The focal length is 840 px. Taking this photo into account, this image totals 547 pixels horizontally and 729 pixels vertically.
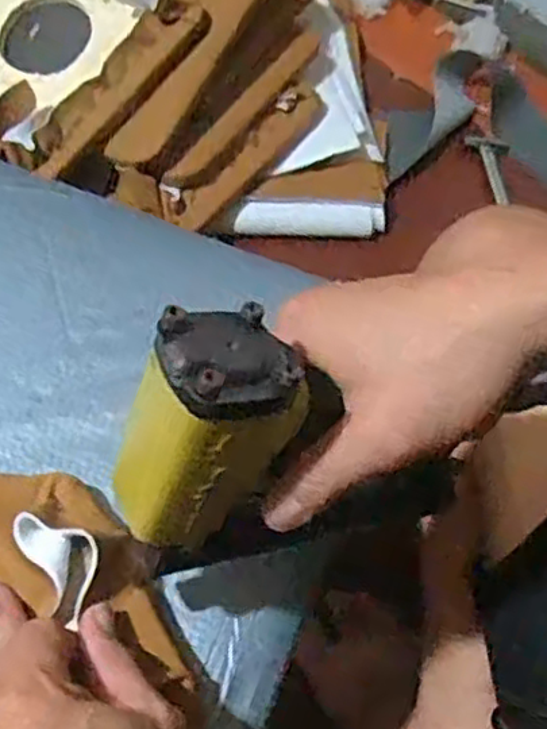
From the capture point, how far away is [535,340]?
30.5 cm

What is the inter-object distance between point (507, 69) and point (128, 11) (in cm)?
46.4

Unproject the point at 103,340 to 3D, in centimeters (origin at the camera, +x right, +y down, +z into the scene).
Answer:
(-9.7, -1.3, 47.7)

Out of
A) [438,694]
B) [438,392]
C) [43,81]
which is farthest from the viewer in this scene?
[43,81]

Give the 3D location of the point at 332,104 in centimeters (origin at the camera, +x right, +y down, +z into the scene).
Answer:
(6.2, -27.2, 90.3)

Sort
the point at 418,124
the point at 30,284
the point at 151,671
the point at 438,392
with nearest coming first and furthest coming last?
the point at 438,392
the point at 151,671
the point at 30,284
the point at 418,124

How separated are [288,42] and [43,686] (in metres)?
0.745

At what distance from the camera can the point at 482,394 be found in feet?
0.992

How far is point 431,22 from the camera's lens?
1.025 metres

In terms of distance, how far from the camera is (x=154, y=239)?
20.63 inches

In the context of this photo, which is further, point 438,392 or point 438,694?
point 438,694

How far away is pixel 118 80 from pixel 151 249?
31.3 centimetres

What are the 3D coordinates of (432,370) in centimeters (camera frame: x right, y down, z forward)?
(5.8, 0.3, 30.4)

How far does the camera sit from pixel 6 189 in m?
0.528

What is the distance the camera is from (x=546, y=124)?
985 millimetres

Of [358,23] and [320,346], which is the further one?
[358,23]

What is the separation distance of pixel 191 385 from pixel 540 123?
838mm

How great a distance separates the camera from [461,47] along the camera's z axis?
1.015 meters

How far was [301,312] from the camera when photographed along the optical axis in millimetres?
331

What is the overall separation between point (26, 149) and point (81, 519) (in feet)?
1.453

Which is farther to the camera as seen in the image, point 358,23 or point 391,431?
point 358,23

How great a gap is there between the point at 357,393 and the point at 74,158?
1.707ft

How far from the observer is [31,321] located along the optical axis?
48.1 centimetres
